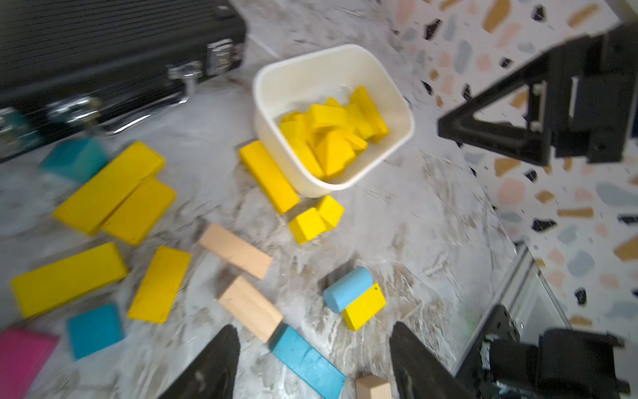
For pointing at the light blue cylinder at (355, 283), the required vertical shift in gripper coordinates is down.
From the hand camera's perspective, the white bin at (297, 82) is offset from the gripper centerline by 3.7 inches up.
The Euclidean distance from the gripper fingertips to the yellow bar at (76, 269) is 8.3 inches.
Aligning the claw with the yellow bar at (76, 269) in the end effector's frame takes 7.6 inches left and 1.3 inches down.
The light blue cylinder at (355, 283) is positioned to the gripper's right.
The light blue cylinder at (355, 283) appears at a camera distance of 10.8 inches.
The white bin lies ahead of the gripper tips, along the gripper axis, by 11.8 inches.
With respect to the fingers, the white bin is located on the left.
